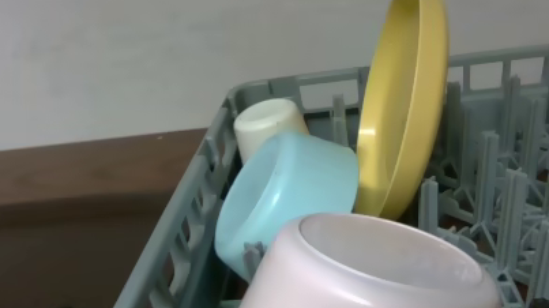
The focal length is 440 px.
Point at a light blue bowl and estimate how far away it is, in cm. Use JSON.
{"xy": [296, 181], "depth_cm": 26.0}
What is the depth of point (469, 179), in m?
0.40
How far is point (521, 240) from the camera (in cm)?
29.8
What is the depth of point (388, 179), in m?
0.36
